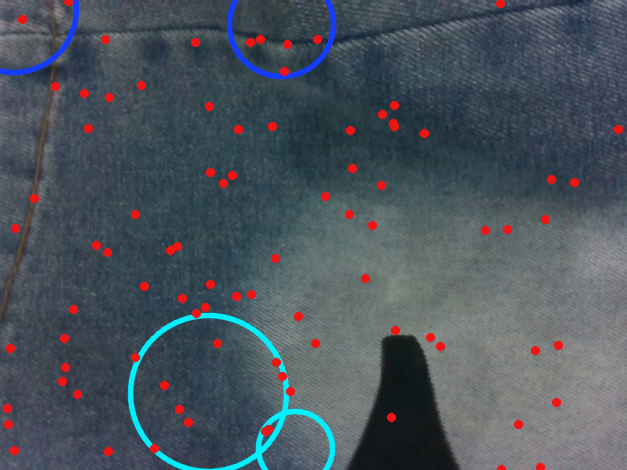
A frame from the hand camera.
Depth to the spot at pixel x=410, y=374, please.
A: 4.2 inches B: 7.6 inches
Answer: A
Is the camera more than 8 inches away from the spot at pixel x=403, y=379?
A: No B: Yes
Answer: A
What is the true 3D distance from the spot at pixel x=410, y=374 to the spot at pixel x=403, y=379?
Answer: 0.1 inches
